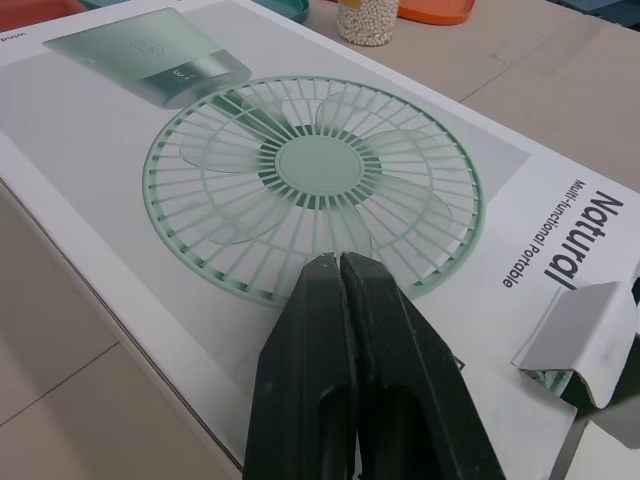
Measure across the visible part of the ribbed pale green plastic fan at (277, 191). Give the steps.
Physical size ≈ 10.7 cm
Endpoints: (145, 199), (477, 180)
Size in pixels = √((477 − 145)² + (199 − 180)²) = 333 px
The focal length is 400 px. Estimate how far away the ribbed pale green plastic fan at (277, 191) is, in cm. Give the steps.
Depth = focal length × physical size / size in pixels = 400 × 10.7 / 333 = 12.9 cm
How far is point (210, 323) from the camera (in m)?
0.095
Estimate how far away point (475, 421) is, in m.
0.058
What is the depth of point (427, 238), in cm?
11.9
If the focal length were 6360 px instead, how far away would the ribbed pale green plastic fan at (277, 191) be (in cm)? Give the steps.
Depth = focal length × physical size / size in pixels = 6360 × 10.7 / 333 = 204.4 cm
